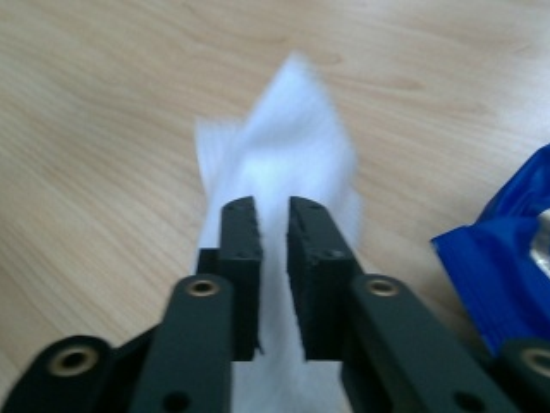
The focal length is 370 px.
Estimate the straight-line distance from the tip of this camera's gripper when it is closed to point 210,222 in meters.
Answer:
0.064

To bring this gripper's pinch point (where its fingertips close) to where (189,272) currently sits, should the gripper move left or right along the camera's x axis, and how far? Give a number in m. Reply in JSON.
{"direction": "left", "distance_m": 0.035}

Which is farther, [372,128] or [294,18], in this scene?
[294,18]

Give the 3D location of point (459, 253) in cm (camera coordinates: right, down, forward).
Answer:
(5.7, 1.5, 12.2)

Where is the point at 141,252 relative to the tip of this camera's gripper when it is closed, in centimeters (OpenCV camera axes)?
(-5.9, 1.4, 5.4)

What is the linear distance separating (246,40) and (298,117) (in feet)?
0.305

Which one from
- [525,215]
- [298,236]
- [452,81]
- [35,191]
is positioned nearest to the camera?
[298,236]

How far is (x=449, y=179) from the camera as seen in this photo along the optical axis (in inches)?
7.20

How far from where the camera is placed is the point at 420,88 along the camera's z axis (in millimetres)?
219

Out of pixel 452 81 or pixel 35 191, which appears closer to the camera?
pixel 35 191

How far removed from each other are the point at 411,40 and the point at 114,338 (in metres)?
0.240

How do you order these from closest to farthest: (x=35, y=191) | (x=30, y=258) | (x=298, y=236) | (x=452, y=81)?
(x=298, y=236) → (x=30, y=258) → (x=35, y=191) → (x=452, y=81)

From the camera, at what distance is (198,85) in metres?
0.230

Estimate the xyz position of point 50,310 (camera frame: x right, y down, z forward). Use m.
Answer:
(-0.097, 0.045, 0.152)

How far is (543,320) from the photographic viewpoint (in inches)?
4.38

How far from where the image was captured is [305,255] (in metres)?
0.079

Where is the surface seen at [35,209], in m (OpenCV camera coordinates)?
(-0.125, 0.001, 0.183)

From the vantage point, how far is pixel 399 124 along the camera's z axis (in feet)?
0.669

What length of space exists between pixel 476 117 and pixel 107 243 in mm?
198

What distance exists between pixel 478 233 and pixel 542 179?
0.121 feet

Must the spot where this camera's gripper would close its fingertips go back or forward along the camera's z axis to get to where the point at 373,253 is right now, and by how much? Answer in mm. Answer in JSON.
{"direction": "forward", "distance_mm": 50}

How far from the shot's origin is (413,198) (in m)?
0.178

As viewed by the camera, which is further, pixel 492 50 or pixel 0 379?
pixel 492 50

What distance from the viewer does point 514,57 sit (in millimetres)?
229

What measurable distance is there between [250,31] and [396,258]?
187 mm

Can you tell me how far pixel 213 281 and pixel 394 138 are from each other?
0.155 m

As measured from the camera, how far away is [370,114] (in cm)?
20.9
